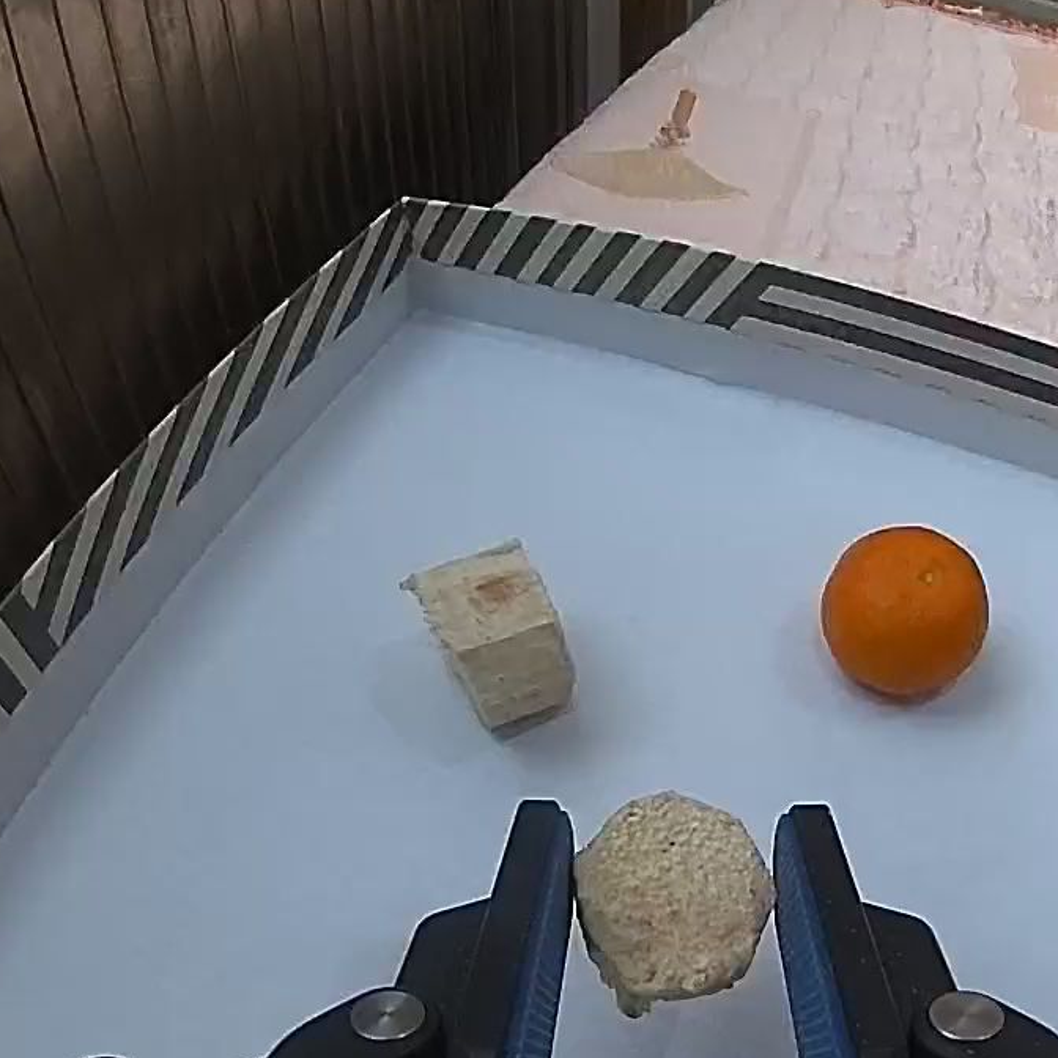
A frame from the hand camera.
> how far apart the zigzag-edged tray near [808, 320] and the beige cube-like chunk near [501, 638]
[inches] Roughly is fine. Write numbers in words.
five inches
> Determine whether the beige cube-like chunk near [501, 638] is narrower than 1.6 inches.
yes
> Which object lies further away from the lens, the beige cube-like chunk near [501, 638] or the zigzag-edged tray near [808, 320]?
the zigzag-edged tray
